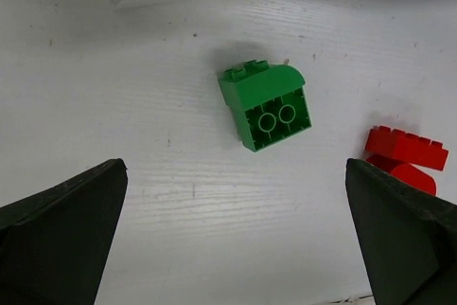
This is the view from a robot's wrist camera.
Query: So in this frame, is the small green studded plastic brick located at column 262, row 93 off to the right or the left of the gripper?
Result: right
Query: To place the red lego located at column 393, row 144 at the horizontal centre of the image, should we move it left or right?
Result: left
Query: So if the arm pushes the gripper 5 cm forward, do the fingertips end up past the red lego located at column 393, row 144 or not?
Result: nope
